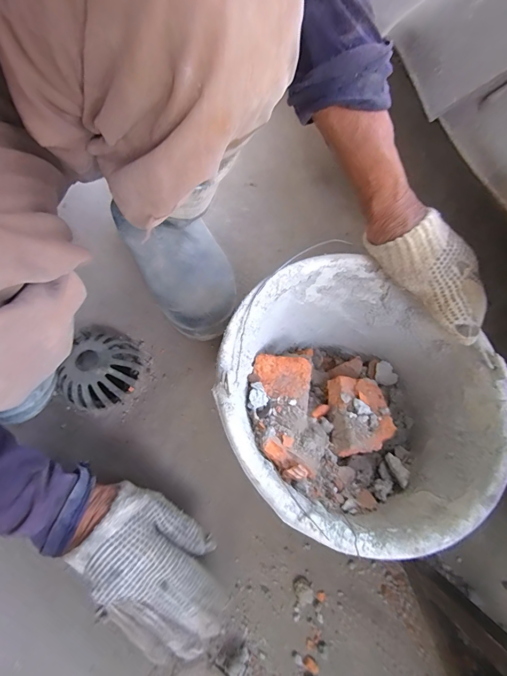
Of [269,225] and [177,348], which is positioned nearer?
[177,348]

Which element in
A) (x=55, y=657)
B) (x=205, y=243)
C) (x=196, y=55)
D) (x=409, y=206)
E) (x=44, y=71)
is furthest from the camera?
(x=205, y=243)

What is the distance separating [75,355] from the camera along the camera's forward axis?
449 mm

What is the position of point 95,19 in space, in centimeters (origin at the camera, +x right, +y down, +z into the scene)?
(-7.1, -14.3, 16.3)

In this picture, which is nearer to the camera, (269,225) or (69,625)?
(69,625)

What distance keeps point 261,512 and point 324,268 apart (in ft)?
0.892

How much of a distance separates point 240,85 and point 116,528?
34.9 centimetres

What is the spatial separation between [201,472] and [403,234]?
32.7cm

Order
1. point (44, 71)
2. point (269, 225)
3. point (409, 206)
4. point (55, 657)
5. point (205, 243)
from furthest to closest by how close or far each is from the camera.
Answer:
point (269, 225) → point (205, 243) → point (55, 657) → point (409, 206) → point (44, 71)

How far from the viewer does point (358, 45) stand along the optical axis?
0.259 meters

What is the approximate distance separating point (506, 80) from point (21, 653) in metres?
0.674

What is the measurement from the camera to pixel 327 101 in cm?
27.4

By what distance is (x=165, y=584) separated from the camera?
0.322 metres

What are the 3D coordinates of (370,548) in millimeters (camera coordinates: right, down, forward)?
(80, 144, 248)

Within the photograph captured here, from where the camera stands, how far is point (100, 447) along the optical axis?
43.6 cm

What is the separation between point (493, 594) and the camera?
14.32 inches

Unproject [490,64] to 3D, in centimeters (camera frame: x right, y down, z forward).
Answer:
(17.8, -20.5, 27.1)

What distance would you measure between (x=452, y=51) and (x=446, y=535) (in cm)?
36.1

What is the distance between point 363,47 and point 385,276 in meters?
0.181

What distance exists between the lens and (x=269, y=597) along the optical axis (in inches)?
14.50

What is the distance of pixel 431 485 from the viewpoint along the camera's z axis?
0.317 metres

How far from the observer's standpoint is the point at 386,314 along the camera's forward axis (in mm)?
382

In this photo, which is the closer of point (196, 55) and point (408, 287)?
point (196, 55)
